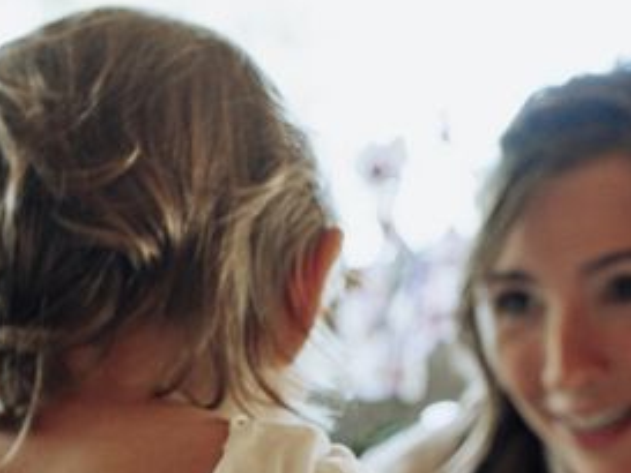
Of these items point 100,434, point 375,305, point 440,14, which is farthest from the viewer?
point 440,14

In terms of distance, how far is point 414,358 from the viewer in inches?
122

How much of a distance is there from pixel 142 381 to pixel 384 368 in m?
1.68

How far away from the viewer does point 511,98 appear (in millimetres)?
4635

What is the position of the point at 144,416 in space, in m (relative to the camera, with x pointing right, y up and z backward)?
(-0.10, -0.10, -1.10)

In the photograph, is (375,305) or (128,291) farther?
(375,305)

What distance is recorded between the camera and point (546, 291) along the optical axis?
158 cm

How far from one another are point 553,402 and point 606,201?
17cm

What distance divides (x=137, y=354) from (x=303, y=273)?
12 cm

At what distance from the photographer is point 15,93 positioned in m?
1.12

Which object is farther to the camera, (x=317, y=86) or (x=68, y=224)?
(x=317, y=86)

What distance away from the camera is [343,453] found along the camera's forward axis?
1.13 meters

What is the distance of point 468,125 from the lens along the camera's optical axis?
14.7 ft

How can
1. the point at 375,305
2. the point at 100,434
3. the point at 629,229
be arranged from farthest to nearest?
the point at 375,305, the point at 629,229, the point at 100,434

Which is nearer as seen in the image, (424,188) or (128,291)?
(128,291)

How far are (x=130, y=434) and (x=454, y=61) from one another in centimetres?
368

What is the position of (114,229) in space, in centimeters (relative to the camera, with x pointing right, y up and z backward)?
(-11, 0, -109)

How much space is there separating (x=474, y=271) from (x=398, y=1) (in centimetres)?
319

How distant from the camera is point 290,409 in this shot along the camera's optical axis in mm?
1224

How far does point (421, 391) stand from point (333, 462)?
2.01m

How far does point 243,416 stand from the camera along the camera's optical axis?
1110mm

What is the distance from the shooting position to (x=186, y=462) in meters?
1.08

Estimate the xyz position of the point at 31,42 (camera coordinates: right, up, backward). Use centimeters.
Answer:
(-17, 12, -116)
